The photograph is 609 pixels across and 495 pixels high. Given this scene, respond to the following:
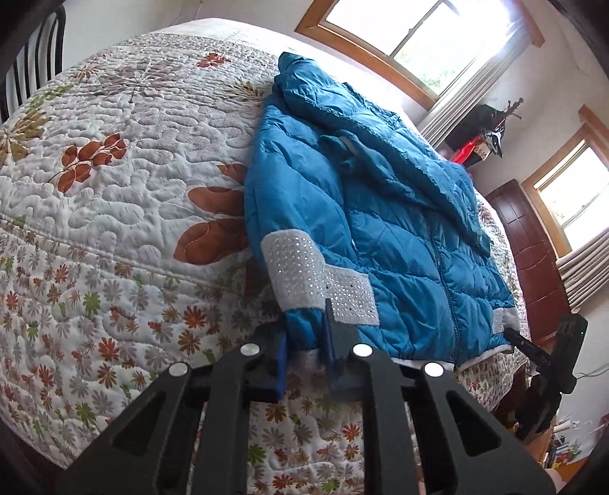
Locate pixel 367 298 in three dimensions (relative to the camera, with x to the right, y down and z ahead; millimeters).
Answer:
(43, 34, 158)

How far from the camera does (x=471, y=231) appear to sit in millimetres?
293

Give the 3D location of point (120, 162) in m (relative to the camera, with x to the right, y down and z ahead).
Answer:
(-0.156, -0.074, 0.140)

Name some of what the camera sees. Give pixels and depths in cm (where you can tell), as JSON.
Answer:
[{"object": "blue puffer jacket", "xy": [399, 236], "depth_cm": 21.7}, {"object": "brown wooden door", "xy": [528, 259]}, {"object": "quilted bed", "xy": [125, 197], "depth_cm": 13.2}]

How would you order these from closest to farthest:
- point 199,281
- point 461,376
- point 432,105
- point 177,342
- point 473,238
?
point 177,342 < point 199,281 < point 461,376 < point 473,238 < point 432,105

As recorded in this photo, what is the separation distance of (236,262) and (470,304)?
25.1 cm

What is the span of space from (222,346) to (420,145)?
58.7cm

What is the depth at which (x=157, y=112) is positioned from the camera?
0.185m

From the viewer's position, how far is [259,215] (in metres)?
0.133

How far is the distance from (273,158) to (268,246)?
0.083m

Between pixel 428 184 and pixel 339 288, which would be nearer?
pixel 339 288

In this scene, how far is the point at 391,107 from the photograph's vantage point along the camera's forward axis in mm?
709

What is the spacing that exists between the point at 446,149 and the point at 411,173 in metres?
2.489

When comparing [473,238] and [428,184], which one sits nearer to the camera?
[428,184]

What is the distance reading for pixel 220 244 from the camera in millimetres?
152

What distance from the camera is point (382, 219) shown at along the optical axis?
0.736ft

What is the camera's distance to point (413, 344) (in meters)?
0.159

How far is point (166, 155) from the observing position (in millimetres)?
165
